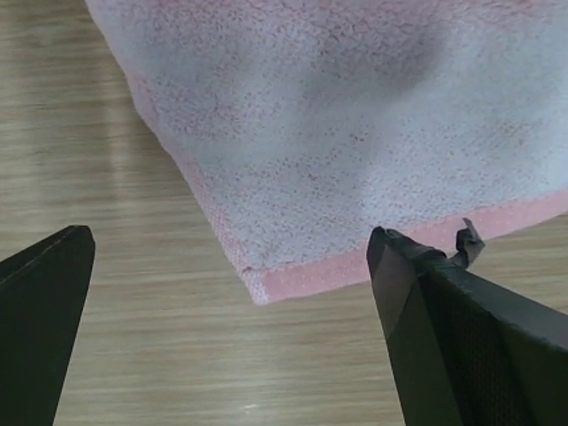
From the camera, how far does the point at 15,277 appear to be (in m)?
0.096

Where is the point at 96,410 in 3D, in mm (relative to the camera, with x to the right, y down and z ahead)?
(-78, 82, 214)

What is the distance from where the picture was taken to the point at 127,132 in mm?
155

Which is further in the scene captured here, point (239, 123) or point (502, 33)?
point (239, 123)

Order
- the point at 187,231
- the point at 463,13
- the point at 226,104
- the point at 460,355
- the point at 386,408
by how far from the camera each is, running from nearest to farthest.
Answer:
1. the point at 460,355
2. the point at 463,13
3. the point at 226,104
4. the point at 187,231
5. the point at 386,408

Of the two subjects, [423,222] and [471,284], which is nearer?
[471,284]

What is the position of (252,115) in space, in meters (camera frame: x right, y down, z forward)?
(-0.009, -0.029, 0.149)

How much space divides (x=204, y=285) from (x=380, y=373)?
3.15 inches

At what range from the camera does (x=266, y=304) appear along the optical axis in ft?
0.628

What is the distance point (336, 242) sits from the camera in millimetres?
179

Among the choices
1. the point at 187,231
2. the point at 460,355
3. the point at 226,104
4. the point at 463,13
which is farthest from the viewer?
the point at 187,231

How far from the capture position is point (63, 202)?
0.540 ft

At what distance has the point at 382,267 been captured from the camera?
143 mm

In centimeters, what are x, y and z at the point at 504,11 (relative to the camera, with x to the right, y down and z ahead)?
(5.1, -4.7, 12.1)

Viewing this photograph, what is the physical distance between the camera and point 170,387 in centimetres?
20.9

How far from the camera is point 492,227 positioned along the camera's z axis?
0.589 ft

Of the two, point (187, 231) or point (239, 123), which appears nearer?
point (239, 123)

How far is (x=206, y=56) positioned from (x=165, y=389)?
13.9 centimetres

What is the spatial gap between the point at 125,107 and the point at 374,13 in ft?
0.251

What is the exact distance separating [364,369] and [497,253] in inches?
2.67

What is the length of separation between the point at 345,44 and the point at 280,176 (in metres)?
0.051

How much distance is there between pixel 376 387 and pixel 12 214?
0.153m

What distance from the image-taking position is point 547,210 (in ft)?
0.577
